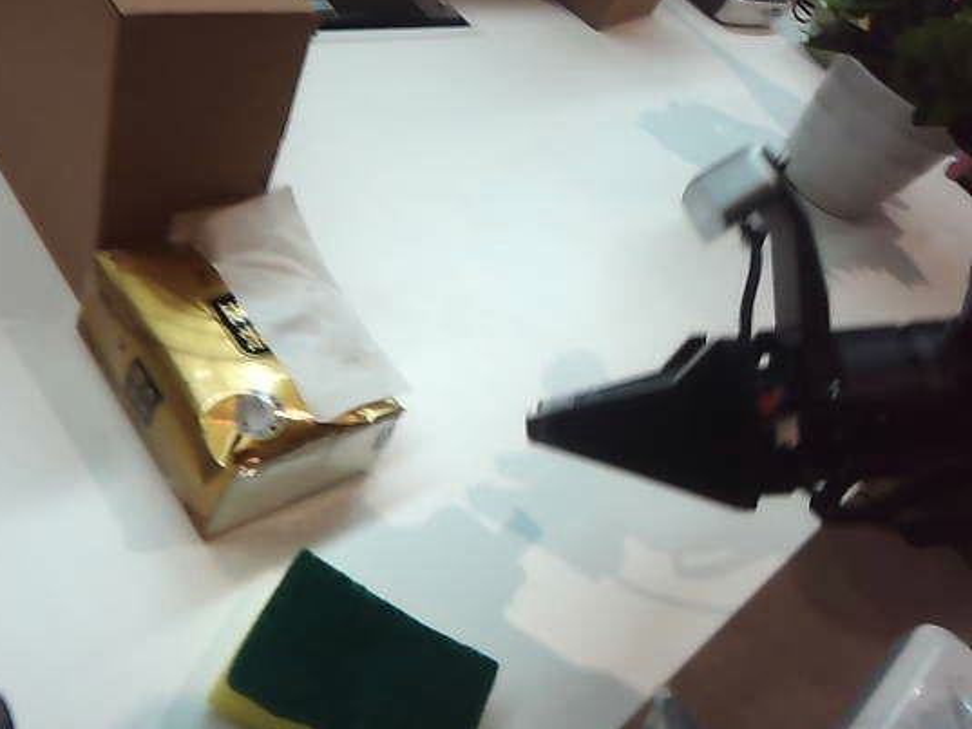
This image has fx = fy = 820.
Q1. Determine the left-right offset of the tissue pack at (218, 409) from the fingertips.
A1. Left: 3 in.

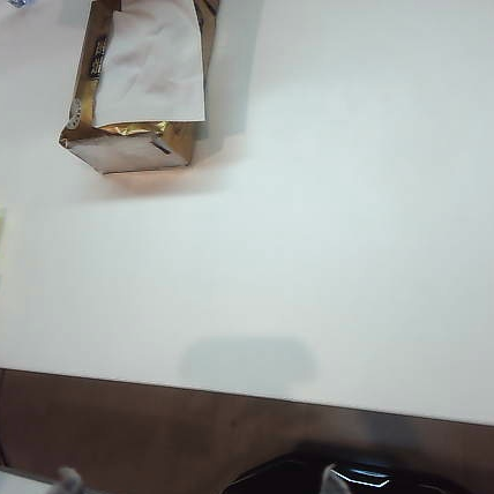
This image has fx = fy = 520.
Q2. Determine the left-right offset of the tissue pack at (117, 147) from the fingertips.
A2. Left: 4 in.

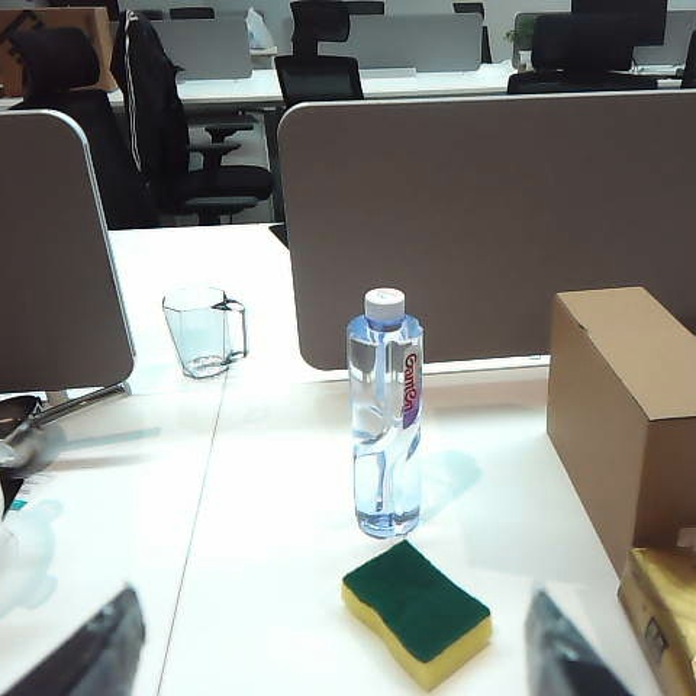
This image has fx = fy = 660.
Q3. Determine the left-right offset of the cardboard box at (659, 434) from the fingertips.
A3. Right: 8 in.

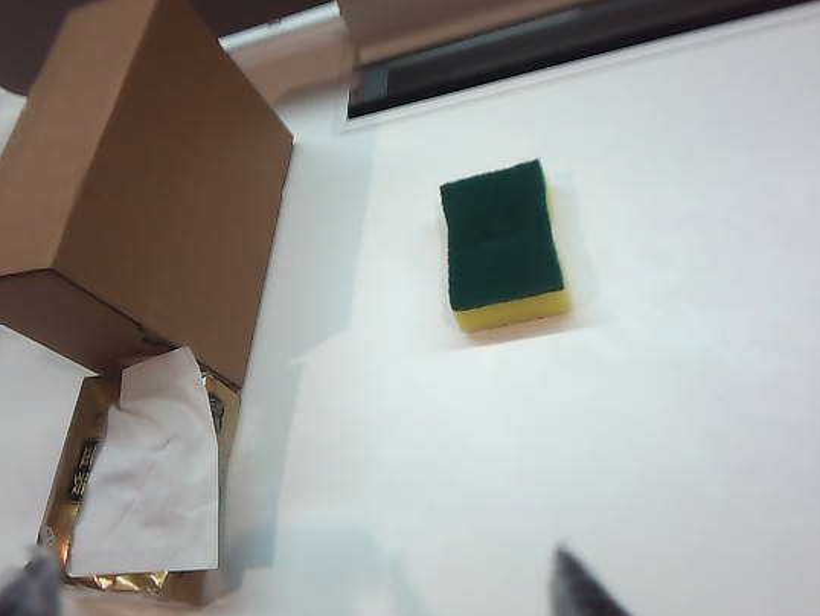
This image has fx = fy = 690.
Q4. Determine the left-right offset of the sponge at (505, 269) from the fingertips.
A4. Right: 3 in.

